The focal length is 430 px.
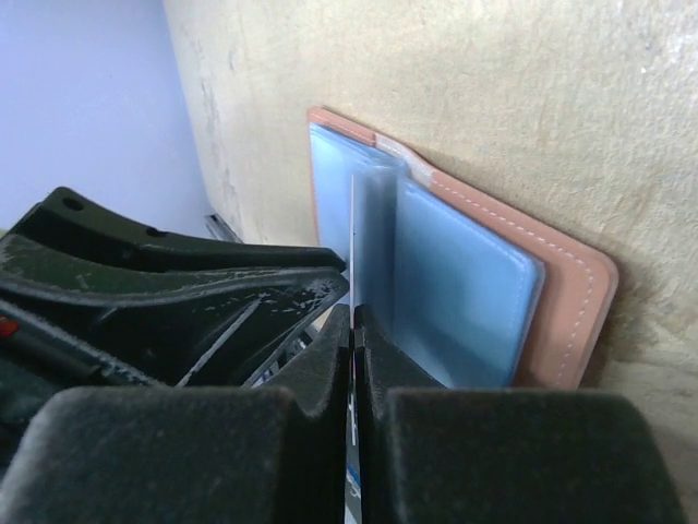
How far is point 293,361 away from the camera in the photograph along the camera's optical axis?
95 millimetres

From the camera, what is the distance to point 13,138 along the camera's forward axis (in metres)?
0.560

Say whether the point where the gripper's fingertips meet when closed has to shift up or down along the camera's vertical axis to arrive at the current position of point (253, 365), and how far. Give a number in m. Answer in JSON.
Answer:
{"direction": "down", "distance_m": 0.025}

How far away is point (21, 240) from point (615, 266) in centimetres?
17.5

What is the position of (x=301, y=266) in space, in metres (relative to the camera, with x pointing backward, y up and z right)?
(-0.185, 0.000, -0.024)

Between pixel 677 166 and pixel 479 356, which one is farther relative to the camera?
pixel 479 356

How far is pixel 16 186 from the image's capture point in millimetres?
577

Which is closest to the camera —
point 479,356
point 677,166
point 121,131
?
point 677,166

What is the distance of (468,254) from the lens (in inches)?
4.34

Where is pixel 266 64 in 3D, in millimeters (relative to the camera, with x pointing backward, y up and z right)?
(-253, 120, -53)

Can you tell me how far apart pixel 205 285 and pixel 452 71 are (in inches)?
4.31

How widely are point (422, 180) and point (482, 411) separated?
10.4 cm

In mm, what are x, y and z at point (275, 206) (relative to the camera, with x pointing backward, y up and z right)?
(-318, 45, -60)

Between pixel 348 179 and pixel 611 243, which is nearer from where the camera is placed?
pixel 611 243

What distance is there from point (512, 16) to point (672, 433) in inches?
3.70

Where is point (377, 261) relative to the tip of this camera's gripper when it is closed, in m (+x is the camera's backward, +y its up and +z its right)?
(-0.003, 0.018, 0.009)

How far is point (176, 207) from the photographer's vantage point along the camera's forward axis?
0.678m

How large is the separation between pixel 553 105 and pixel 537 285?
1.52 inches

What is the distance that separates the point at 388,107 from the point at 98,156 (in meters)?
0.607

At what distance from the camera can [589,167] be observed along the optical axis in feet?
0.285

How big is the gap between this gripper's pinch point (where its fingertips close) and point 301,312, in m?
0.034

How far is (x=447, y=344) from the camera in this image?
133mm

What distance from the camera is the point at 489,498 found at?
2.9 centimetres

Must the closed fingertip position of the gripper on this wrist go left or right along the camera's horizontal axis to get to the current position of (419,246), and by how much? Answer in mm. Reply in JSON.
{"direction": "right", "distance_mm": 21}

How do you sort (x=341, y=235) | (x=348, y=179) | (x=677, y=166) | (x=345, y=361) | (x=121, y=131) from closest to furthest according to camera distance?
(x=677, y=166)
(x=345, y=361)
(x=348, y=179)
(x=341, y=235)
(x=121, y=131)

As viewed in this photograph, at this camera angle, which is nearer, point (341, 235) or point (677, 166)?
point (677, 166)

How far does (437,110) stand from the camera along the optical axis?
12.5 centimetres
